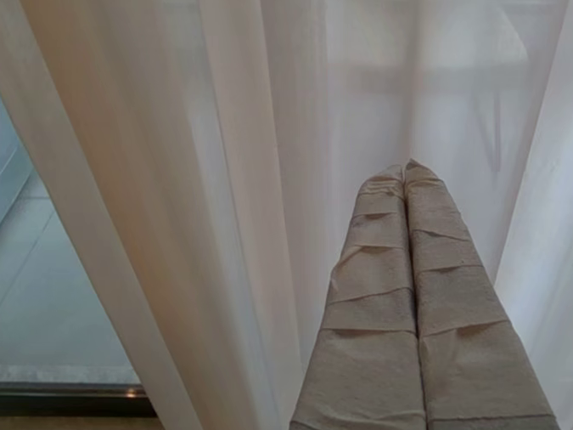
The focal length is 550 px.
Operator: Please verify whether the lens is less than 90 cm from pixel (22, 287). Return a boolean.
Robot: False
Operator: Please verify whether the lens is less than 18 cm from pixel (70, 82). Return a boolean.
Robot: False
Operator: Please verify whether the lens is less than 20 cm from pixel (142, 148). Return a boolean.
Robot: False
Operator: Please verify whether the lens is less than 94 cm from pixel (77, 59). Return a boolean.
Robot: True
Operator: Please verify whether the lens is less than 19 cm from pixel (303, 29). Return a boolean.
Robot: False
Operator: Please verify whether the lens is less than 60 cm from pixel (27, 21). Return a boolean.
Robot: True
